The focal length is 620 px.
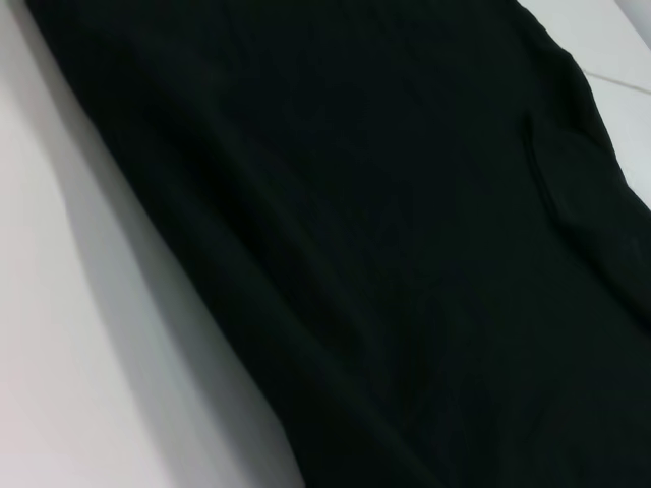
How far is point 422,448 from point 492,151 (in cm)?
24.1

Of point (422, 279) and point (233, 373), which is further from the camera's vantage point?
point (422, 279)

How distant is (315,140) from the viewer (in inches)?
12.80

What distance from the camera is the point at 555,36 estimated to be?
26.37 inches

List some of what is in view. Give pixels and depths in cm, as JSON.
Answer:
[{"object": "shirt", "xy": [407, 255], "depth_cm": 31.8}]

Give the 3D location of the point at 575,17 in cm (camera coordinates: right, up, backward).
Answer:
(30.7, 27.6, -74.9)

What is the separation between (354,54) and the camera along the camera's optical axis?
0.396m

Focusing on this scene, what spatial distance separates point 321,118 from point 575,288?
0.639 feet

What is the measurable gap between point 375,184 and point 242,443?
0.548 ft

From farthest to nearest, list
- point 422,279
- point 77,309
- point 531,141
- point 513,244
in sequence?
point 531,141, point 513,244, point 422,279, point 77,309

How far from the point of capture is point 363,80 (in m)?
0.385

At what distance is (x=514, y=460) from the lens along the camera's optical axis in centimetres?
28.2

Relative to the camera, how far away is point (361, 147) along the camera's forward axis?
13.56 inches

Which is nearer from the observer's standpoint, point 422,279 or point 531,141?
point 422,279

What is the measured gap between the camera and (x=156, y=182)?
0.245 metres

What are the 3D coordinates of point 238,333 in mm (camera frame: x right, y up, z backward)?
(-30, -32, -230)

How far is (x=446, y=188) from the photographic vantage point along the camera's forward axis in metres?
0.371

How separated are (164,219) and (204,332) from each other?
4.8 cm
